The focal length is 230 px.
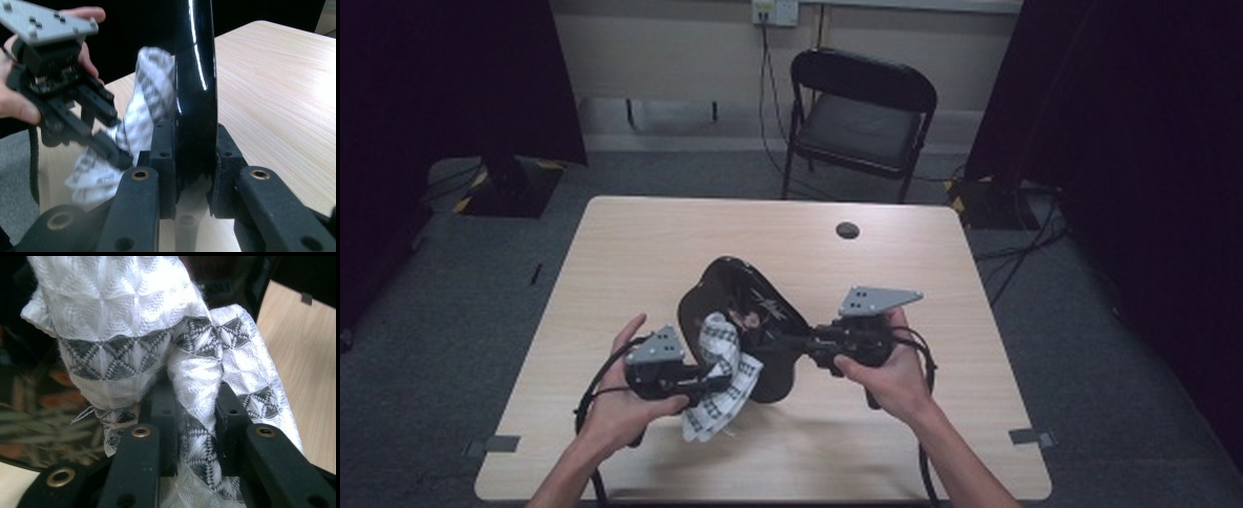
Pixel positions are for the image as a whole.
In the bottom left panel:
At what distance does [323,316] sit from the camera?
414mm

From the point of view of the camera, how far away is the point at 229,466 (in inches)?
3.06

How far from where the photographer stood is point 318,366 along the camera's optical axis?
0.31 m

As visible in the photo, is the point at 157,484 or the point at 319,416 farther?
the point at 319,416

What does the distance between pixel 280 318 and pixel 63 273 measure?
0.39 m

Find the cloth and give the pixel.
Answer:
(154, 323)

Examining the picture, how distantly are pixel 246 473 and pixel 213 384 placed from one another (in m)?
0.03

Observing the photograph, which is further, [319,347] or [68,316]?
[319,347]

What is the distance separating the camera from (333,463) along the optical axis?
211 millimetres

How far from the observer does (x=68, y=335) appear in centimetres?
6.7

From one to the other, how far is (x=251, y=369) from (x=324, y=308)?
454 millimetres

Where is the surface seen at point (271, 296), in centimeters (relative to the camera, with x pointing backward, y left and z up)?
(-42.5, -19.4, 16.0)

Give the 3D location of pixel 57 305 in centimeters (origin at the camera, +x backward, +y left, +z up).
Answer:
(-6.4, 3.1, 2.1)

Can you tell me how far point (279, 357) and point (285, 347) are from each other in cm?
3.0

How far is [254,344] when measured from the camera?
98mm

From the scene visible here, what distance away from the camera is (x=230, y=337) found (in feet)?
0.32

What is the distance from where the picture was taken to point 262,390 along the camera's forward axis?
94mm

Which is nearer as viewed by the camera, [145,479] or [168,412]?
[145,479]
